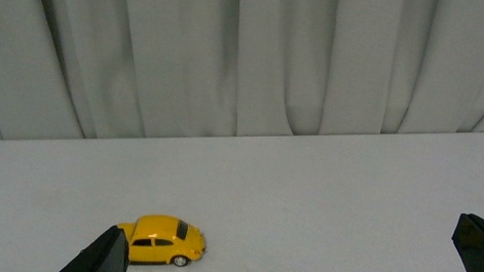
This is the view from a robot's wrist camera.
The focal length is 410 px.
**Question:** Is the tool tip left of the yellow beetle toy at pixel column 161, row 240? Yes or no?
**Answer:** no

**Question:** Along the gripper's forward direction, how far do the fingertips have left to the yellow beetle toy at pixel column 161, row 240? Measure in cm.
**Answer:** 20.6

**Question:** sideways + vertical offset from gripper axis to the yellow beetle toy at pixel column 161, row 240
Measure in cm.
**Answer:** left: 8.2, down: 20.5

